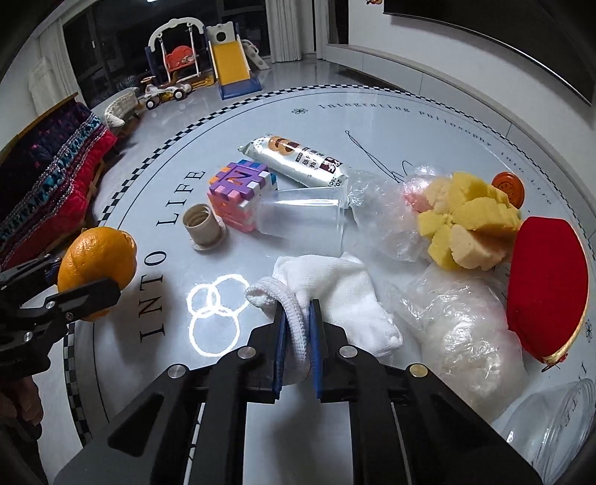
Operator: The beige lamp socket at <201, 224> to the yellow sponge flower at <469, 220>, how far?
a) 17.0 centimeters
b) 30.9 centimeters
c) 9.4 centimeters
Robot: a)
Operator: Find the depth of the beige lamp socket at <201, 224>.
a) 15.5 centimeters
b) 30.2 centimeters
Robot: a)
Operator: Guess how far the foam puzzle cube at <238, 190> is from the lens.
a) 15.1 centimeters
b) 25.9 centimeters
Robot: a)
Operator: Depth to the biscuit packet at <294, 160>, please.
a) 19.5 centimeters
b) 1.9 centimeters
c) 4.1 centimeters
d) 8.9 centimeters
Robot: a)
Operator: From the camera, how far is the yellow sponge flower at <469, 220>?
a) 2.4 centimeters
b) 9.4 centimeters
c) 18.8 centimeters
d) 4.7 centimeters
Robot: b)
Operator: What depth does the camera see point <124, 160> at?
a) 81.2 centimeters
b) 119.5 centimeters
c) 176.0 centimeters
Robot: b)
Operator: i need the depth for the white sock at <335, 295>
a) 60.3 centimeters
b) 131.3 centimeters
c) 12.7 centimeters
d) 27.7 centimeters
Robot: c)
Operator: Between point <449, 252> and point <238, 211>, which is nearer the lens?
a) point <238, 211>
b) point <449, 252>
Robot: b)
